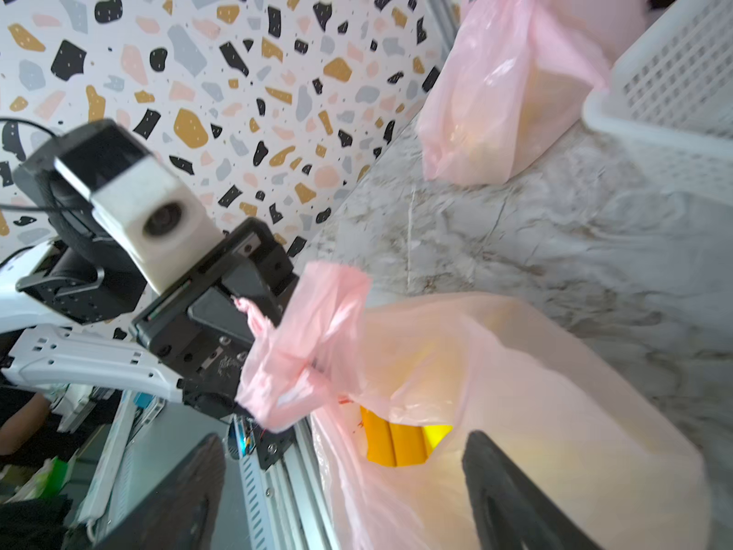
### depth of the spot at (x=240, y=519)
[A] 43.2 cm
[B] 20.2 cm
[A]

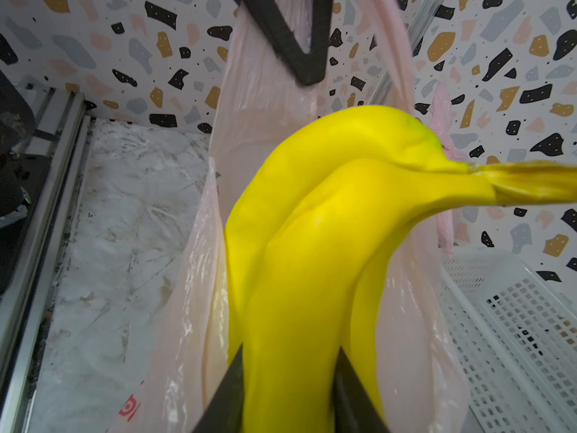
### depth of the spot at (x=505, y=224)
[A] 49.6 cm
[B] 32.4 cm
[A]

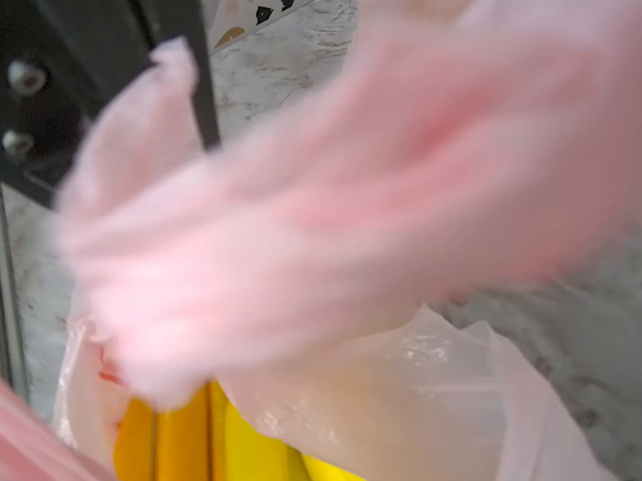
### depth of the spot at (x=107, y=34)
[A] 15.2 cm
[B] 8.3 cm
[B]

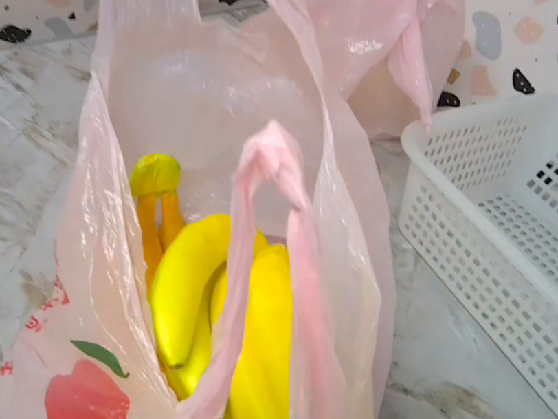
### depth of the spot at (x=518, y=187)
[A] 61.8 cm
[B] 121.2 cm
[A]

